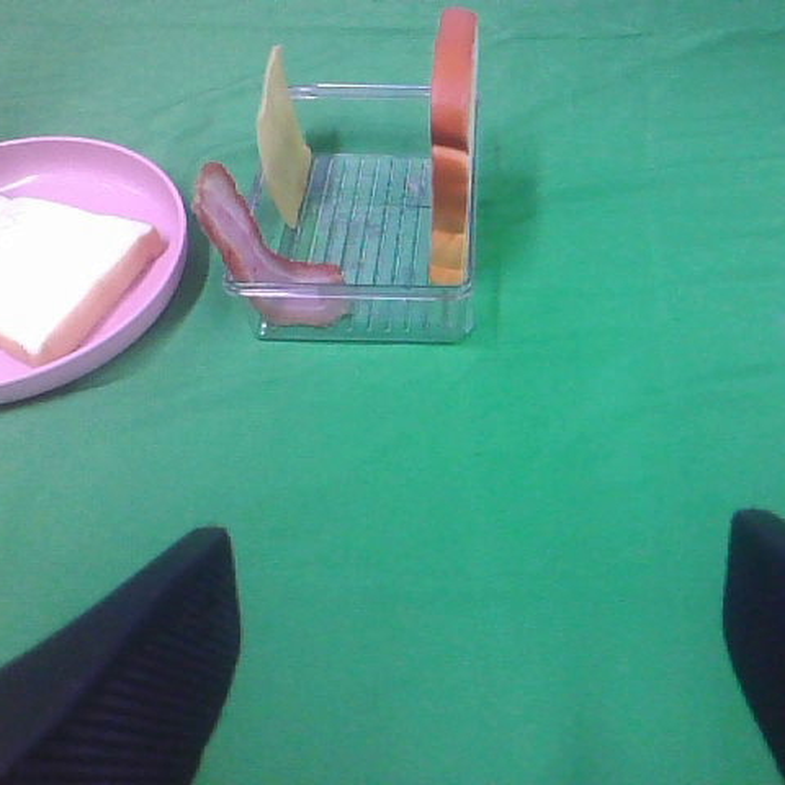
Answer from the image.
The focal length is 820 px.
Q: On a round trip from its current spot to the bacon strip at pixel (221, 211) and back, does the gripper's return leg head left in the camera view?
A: No.
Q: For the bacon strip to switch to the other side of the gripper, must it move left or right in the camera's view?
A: Right.
